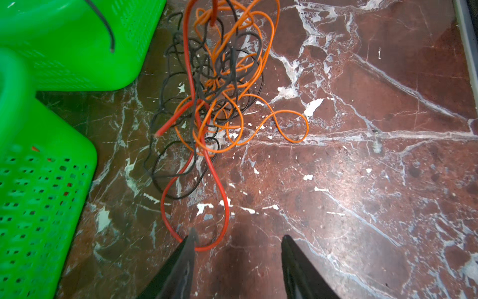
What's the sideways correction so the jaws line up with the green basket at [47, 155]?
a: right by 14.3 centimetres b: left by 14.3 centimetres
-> b
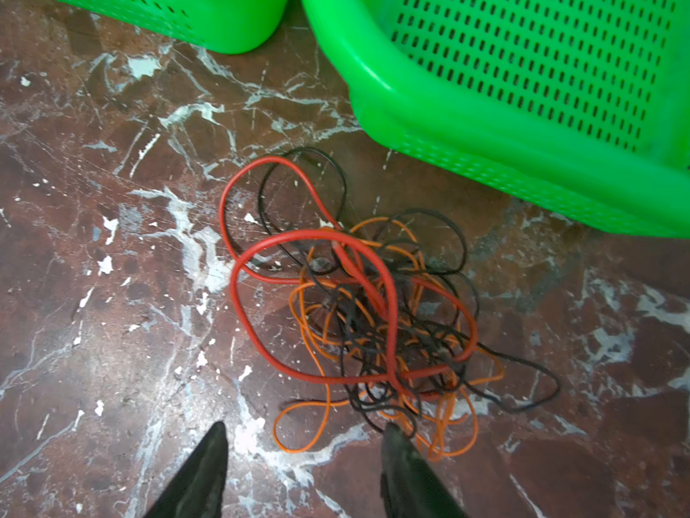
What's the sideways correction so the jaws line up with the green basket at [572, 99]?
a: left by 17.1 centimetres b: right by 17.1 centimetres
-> b
